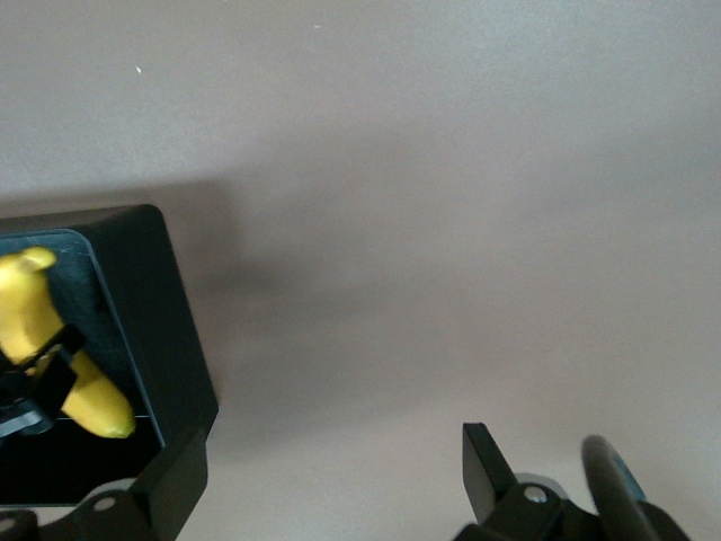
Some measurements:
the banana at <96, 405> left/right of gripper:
left
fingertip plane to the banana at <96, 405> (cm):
18.5
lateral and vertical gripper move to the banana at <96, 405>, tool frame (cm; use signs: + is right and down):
(-20.6, 7.1)
